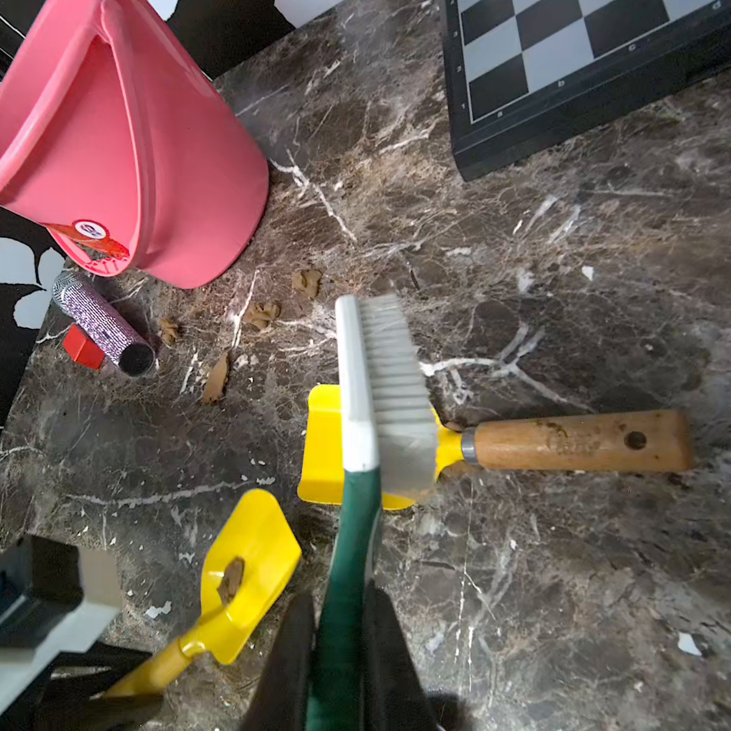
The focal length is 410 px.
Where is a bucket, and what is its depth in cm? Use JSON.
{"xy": [113, 148], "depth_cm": 28.0}
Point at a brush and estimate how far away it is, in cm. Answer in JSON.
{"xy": [389, 427], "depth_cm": 11.7}
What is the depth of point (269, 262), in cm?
37.0
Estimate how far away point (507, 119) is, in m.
0.237
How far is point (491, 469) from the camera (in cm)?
21.4
